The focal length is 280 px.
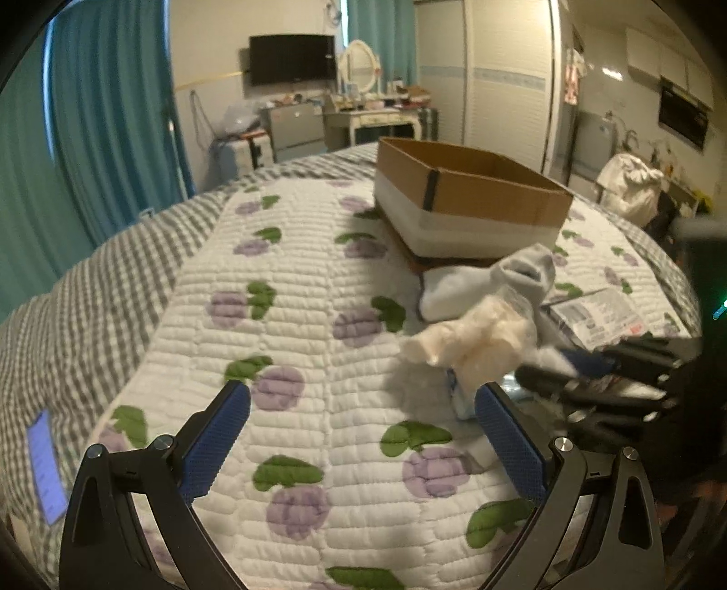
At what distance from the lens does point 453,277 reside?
0.230 meters

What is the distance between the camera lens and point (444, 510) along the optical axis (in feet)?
0.421

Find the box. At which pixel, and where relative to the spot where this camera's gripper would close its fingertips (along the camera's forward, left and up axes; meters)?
(468, 200), offset (0.101, -0.100, 0.131)

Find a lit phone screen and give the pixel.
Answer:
(45, 468)

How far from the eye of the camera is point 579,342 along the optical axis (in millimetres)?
161

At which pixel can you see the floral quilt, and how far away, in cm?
(290,318), 25.8 cm

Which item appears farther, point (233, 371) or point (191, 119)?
point (191, 119)

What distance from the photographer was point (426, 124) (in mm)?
2128

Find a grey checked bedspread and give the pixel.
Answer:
[90, 282]

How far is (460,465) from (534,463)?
0.114m

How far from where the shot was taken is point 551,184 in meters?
0.289

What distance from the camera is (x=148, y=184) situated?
1.416m

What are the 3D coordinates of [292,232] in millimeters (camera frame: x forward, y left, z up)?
(342, 86, 93)

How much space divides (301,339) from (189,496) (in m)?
0.195

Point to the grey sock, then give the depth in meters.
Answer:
(495, 282), 0.198 meters

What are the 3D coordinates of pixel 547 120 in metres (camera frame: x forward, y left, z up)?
(1.474, -1.475, 1.460)

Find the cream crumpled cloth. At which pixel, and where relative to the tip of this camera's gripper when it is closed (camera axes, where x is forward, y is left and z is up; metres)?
(473,336), offset (0.036, -0.072, 0.015)

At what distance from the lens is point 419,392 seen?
202 millimetres

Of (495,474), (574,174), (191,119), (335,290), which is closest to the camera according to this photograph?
(495,474)

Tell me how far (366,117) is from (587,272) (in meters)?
2.035

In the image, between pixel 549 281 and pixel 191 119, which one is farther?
pixel 191 119

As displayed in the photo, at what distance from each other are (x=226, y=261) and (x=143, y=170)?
1.913 m

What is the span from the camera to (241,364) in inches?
8.81
